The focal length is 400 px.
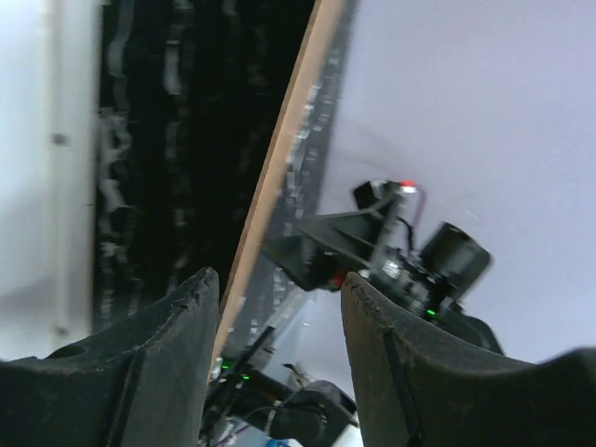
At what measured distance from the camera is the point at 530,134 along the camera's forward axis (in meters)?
0.53

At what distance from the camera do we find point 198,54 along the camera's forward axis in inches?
9.83

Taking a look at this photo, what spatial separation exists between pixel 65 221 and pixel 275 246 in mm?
287

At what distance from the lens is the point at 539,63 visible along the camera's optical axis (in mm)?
497

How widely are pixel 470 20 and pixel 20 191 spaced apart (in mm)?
535

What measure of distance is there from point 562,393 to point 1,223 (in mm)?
195

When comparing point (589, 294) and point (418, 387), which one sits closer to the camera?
point (418, 387)

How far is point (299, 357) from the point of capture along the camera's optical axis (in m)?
0.84

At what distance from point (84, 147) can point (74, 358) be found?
0.15m

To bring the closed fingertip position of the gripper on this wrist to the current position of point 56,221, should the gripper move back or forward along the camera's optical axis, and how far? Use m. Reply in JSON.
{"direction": "forward", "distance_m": 0.037}

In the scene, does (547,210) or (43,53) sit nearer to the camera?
(43,53)

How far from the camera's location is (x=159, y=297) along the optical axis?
29.3 cm

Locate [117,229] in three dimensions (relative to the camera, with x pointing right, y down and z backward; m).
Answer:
(-0.106, 0.004, -0.232)

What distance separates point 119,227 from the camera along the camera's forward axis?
0.23 metres

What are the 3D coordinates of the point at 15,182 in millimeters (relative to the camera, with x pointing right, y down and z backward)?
(-118, -17, -163)

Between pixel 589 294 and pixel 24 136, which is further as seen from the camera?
pixel 589 294

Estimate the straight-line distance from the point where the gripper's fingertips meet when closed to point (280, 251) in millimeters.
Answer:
316

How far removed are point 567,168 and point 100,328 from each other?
1.846 ft

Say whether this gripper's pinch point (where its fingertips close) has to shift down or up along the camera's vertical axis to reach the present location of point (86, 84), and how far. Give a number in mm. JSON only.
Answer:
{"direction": "up", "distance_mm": 83}

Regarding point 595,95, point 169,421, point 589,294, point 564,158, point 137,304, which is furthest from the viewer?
point 589,294

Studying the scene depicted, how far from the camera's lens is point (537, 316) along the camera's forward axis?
0.61m

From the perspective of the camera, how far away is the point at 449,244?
45.7 cm

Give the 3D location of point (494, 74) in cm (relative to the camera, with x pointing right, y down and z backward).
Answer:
(25.1, -18.9, -51.9)

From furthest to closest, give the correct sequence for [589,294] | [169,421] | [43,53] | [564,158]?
[589,294] > [564,158] > [43,53] > [169,421]

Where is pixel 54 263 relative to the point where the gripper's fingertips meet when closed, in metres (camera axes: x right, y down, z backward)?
(-0.113, 0.000, -0.045)

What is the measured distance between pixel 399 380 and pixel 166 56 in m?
0.22

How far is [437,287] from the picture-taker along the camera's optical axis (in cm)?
46.5
